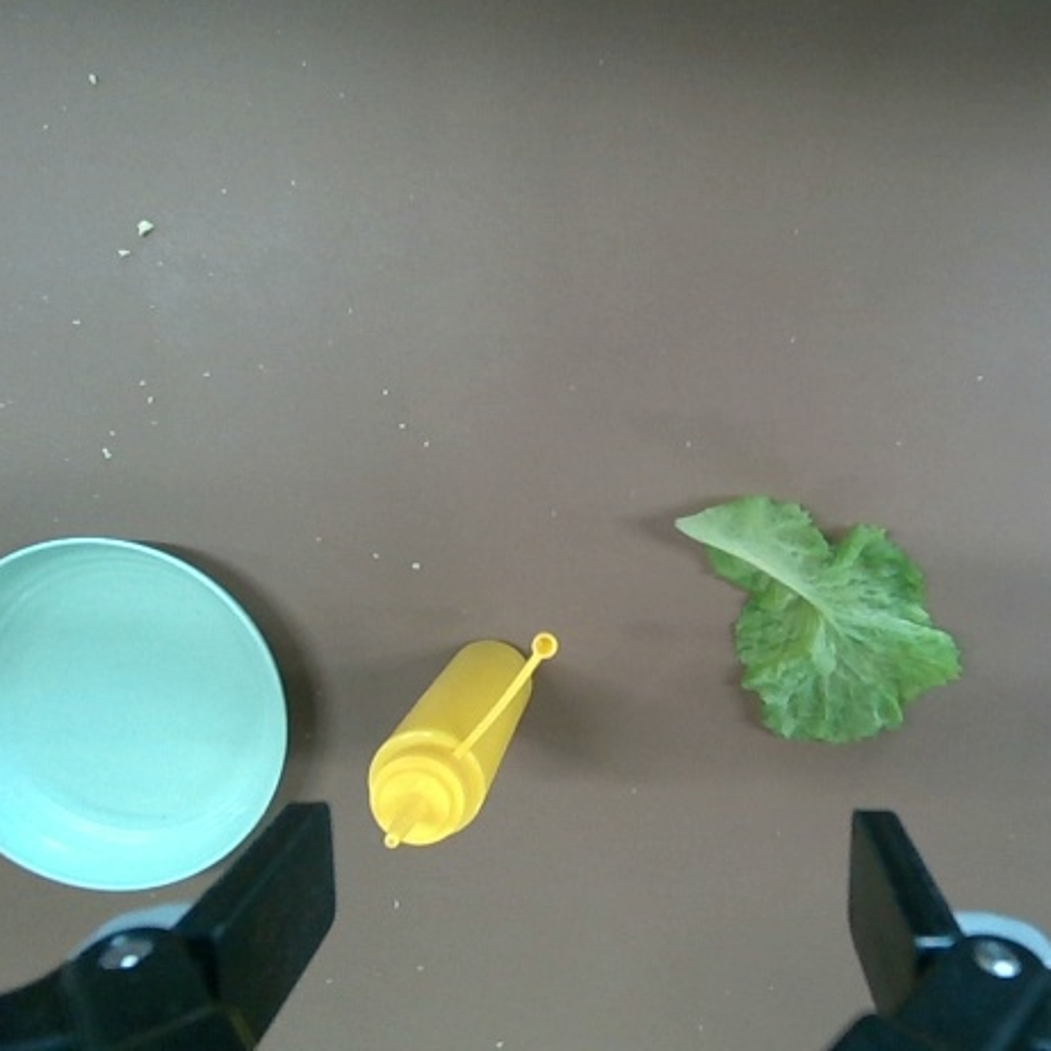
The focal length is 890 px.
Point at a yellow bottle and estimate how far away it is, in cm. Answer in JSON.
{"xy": [432, 771], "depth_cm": 34.5}
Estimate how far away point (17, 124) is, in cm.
45.6
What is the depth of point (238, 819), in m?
0.486
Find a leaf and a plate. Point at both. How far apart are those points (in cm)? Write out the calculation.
Leaf: pixel (837, 641), depth ≈ 47.1 cm
Plate: pixel (108, 710), depth ≈ 49.2 cm
Offset in the image plane ≈ 40.8 cm
Depth offset = 49.2 - 47.1 = 2.1 cm
Straight-line distance = sqrt(offset in the image plane^2 + depth offset^2) = sqrt(40.8^2 + 2.1^2) = 40.9 cm
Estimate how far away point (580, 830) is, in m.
0.507
